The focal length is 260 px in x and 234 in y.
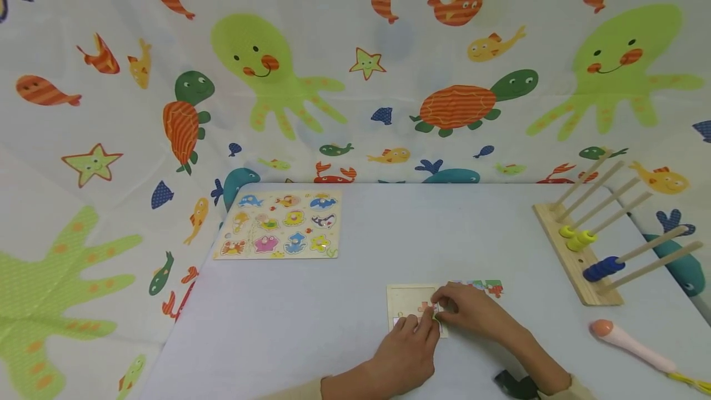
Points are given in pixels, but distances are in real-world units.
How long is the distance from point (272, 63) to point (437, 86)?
30.6cm

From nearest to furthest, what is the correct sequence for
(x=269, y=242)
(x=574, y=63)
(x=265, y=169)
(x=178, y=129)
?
(x=574, y=63) < (x=178, y=129) < (x=269, y=242) < (x=265, y=169)

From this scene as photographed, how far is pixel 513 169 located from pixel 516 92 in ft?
0.804

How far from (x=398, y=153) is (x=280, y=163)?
1.056ft

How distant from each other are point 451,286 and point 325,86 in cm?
48.9

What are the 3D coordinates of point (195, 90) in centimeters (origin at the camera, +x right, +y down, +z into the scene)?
(-33.0, -24.2, 51.6)

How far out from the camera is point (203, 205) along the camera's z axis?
22.60 inches

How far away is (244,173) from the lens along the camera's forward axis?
0.740 metres

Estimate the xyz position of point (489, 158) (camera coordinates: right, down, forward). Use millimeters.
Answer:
(319, -117, 648)

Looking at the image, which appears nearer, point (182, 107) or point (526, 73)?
point (526, 73)

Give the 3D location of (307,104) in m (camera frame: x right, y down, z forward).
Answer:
(-0.114, -0.222, 0.541)

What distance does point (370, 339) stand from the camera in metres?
0.493

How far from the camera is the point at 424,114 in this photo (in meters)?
0.537

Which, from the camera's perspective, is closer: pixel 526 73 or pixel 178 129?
pixel 526 73

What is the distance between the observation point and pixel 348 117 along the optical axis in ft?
1.847

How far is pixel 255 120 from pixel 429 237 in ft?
1.621

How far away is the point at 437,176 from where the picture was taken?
27.90 inches

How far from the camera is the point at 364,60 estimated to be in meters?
0.455

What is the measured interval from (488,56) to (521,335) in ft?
1.647

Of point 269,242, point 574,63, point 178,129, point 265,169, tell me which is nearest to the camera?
point 574,63

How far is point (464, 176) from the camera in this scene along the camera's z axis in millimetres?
709

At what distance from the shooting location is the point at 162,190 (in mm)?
444
